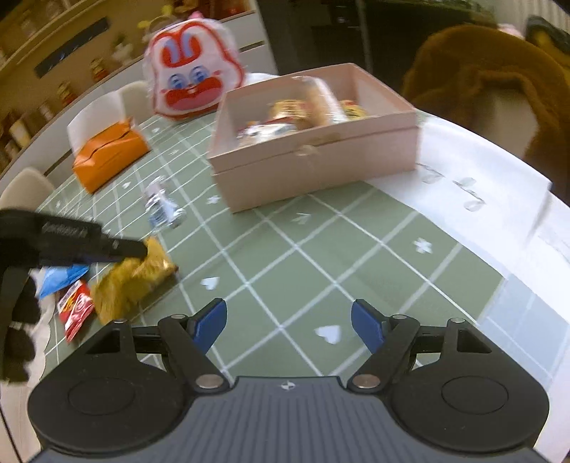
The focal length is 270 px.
The depth of the pink box at (316, 156) is twenty-three centimetres.
Subtracting the depth of the point at (502, 214) from that of the point at (474, 87) gives twenty-two centimetres.
From the viewpoint of this photo, the point at (324, 322) is eighteen centimetres away.
The range from the camera to the point at (292, 58) is two hundred forty-six centimetres.
The point at (219, 89) sits forty-five centimetres from the camera.
The point at (391, 265) appears at a camera distance of nineteen centimetres.
From the lens, the point at (299, 346) is about seventeen centimetres away.
